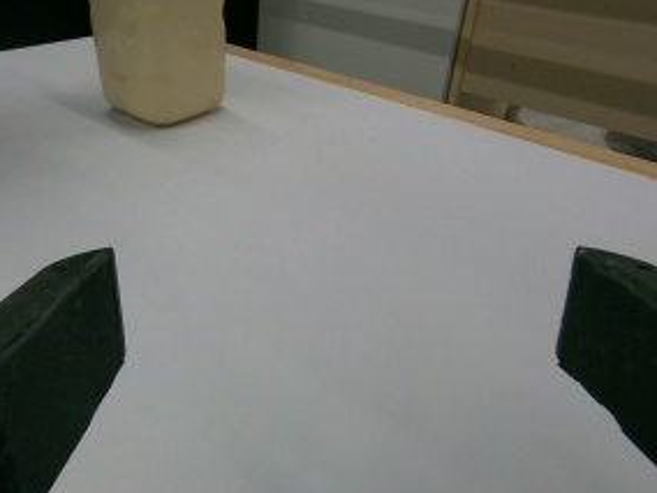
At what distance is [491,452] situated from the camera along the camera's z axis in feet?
0.582

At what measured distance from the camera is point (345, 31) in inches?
62.75

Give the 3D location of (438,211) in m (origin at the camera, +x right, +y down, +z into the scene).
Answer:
(0.067, -0.021, 0.312)

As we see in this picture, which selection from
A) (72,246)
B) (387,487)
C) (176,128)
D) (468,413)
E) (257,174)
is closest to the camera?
(387,487)

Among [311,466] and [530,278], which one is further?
[530,278]

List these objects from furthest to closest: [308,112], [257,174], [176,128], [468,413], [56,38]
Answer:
[56,38] → [308,112] → [176,128] → [257,174] → [468,413]

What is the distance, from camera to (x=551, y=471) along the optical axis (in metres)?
0.174

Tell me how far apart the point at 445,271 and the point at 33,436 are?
221mm

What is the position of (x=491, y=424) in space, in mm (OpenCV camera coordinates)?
(59, 65, 187)

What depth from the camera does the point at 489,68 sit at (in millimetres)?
1454

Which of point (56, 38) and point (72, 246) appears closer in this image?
point (72, 246)

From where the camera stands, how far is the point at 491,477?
0.169 m

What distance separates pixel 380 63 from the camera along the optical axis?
158.2 centimetres

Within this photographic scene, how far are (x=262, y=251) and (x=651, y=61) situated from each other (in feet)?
4.398

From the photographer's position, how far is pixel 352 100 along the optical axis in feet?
1.546

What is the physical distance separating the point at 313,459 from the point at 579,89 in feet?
4.736

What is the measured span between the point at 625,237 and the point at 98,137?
358 mm

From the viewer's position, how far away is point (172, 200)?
11.70 inches

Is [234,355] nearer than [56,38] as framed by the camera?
Yes

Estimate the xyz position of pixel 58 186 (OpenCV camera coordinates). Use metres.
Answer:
(-0.167, -0.037, 0.299)

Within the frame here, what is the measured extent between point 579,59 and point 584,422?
1.367m

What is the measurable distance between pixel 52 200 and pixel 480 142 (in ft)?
1.040

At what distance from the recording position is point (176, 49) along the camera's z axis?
0.355 meters
